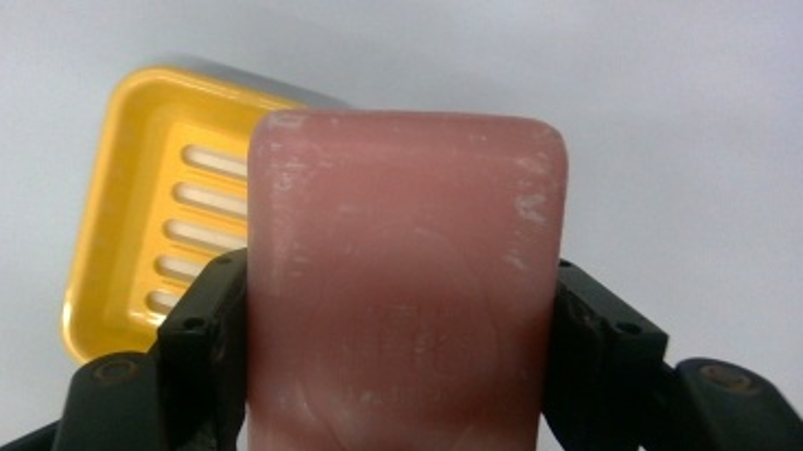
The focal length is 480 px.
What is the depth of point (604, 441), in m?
0.069
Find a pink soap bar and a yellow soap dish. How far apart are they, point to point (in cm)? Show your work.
Pink soap bar: at (408, 202), depth ≈ 6.4 cm
Yellow soap dish: at (163, 220), depth ≈ 21.3 cm
Difference across the image ≈ 8.9 cm
Depth difference = 21.3 - 6.4 = 14.9 cm
Straight-line distance = √(difference across the image² + depth difference²) = √(8.9² + 14.9²) = 17.4 cm
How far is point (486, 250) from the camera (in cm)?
6.6
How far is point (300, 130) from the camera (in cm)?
6.5
